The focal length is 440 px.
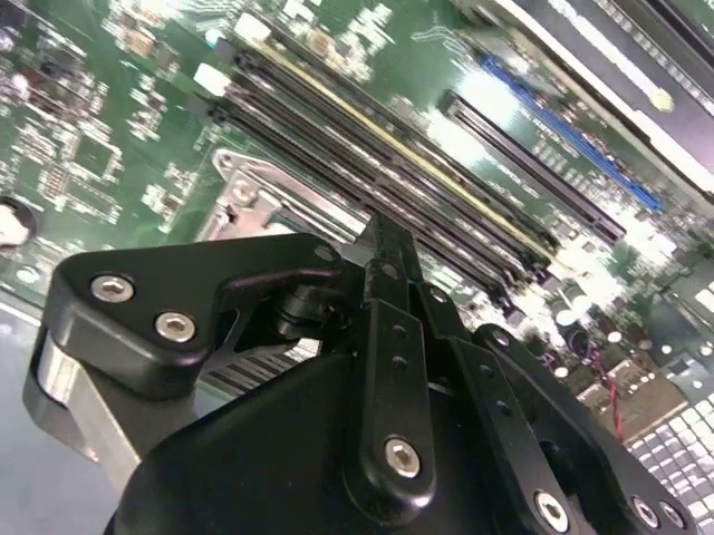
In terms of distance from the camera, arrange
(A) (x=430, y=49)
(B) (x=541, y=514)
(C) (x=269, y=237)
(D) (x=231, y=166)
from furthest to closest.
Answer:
(D) (x=231, y=166), (A) (x=430, y=49), (C) (x=269, y=237), (B) (x=541, y=514)

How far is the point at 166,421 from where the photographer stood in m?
0.067

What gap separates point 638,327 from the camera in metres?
0.209

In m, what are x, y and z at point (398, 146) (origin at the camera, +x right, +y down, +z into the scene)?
(0.017, -0.046, 0.172)

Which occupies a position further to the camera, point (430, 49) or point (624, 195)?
point (624, 195)

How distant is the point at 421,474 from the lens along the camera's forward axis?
62 millimetres

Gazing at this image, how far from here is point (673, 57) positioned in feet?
0.500

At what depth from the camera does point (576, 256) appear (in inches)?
7.67

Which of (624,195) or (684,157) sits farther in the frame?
(624,195)

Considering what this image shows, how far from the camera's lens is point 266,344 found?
0.345 ft

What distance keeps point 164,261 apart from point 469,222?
134 mm

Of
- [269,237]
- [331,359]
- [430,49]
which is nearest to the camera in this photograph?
[331,359]

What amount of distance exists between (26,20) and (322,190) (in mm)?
121

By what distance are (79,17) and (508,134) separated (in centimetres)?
16.1

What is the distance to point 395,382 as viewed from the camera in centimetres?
7.7

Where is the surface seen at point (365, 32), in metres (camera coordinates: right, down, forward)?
(0.004, -0.082, 0.154)

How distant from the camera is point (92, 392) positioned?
2.64 inches

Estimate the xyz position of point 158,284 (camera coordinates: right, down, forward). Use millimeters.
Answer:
(-34, 3, 76)

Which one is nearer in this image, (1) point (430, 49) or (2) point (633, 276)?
(1) point (430, 49)

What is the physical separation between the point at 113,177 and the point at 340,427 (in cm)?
16.2

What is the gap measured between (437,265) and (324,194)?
6.1 cm

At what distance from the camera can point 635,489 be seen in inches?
3.21

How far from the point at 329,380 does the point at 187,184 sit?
5.28 inches
